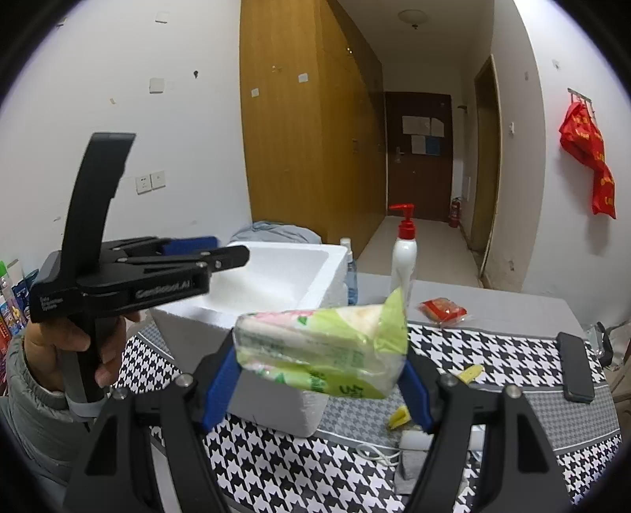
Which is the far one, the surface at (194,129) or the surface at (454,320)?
surface at (194,129)
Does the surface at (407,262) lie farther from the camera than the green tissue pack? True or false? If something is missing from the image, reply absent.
True
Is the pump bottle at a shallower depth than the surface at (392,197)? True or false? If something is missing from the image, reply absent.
True
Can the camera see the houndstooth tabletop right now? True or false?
True
